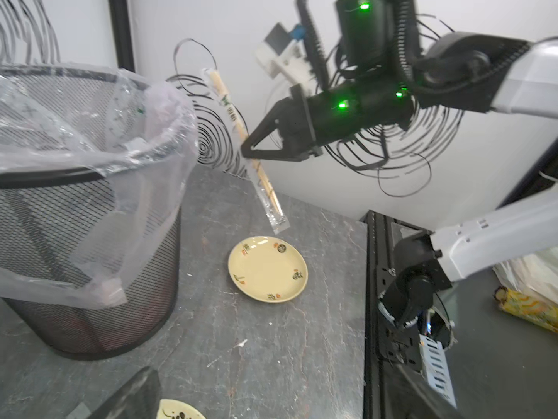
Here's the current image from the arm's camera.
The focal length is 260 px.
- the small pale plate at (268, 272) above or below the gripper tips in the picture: Above.
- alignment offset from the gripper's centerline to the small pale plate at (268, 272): Left by 0.7 centimeters, down by 20.3 centimeters.
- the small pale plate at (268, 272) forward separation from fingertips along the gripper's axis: 34.2 centimeters.
